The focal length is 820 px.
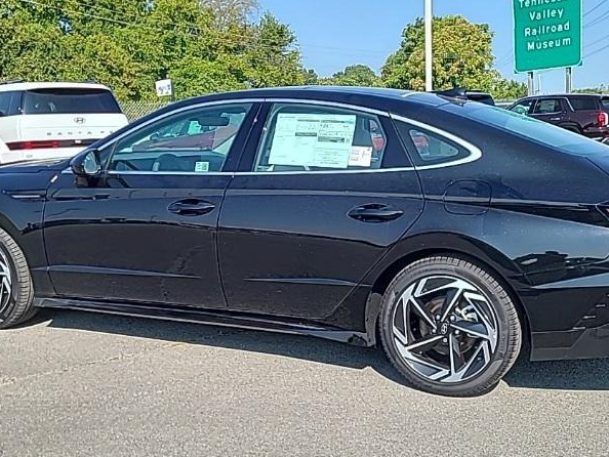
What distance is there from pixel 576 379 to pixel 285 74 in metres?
49.7

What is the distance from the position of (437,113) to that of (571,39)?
22.1 m

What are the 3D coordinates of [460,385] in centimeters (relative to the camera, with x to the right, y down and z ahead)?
(77, 78, 398)

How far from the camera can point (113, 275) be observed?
16.0ft

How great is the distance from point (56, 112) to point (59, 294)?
23.1 ft

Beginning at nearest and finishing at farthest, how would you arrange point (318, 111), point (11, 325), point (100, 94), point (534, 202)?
point (534, 202), point (318, 111), point (11, 325), point (100, 94)

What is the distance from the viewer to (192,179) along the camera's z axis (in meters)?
4.66

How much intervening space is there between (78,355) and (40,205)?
970 millimetres

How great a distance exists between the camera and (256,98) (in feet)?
15.5

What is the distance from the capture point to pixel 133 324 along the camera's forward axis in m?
5.43

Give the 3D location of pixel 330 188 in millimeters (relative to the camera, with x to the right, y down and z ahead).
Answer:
(139, -211, 4266)

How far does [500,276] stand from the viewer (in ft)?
12.6

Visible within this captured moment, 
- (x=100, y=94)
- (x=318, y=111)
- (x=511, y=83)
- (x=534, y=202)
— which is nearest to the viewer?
(x=534, y=202)

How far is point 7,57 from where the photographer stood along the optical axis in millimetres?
41699

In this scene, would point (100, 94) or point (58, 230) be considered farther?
point (100, 94)

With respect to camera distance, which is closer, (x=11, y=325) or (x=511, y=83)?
(x=11, y=325)

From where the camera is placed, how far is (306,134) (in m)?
4.49

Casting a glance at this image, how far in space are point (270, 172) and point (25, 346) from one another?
1877mm

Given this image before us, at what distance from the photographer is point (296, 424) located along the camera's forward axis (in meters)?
3.72

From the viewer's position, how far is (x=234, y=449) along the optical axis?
3491 mm

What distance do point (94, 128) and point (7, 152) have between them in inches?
47.1

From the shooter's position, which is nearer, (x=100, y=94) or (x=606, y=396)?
(x=606, y=396)

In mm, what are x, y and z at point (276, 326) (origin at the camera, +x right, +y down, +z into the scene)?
(-152, 535, 4459)
